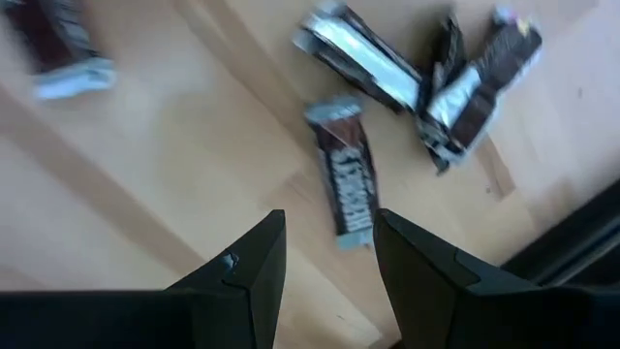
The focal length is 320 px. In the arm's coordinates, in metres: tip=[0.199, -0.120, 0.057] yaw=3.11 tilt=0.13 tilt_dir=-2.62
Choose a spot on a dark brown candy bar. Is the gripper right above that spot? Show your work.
Dark brown candy bar: at (332, 116)
Going straight down, the gripper lands at: (314, 168)
Offset right in the picture ≈ 0.007 m
Offset up in the picture ≈ 0.030 m
Picture right, in the arm's axes = (cos(yaw), sin(yaw)) = (cos(3.11), sin(3.11)) = (-1.000, 0.032)
Picture up, in the arm's axes = (-sin(yaw), cos(yaw)) = (-0.032, -1.000)
Move = offset right × picture right + offset up × picture up = 0.007 × (-1.000, 0.032) + 0.030 × (-0.032, -1.000) = (-0.008, -0.030) m
Target = tip + move = (0.199, -0.120) + (-0.008, -0.030) = (0.191, -0.150) m
Length of the move = √((-0.008)² + (-0.030)²) = 0.031 m
Lined up (within 0.02 m)? 0.031 ≥ 0.02, so no
